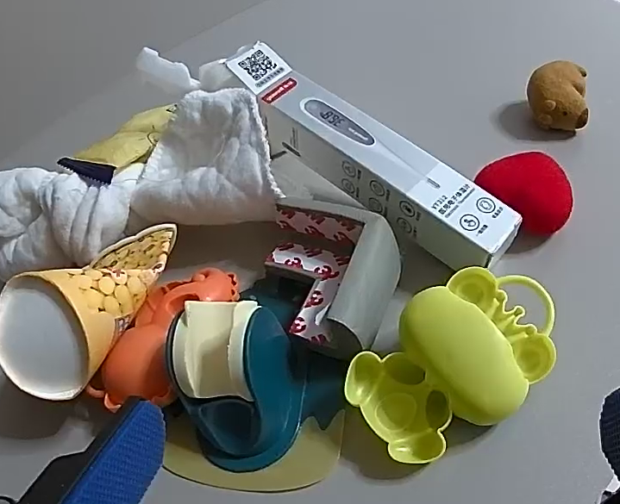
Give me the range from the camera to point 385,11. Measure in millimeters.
approx. 444mm
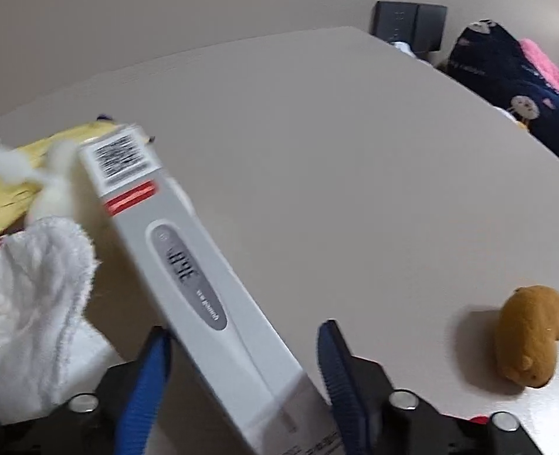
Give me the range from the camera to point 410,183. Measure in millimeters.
approx. 212mm
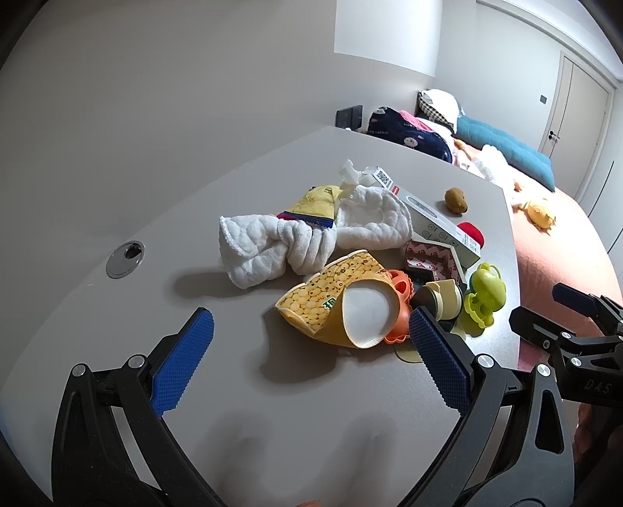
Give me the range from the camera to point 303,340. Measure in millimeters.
approx. 195mm
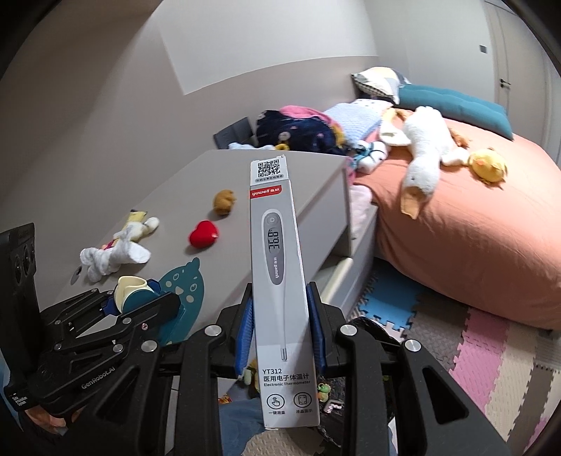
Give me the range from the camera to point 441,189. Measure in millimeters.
approx. 648mm
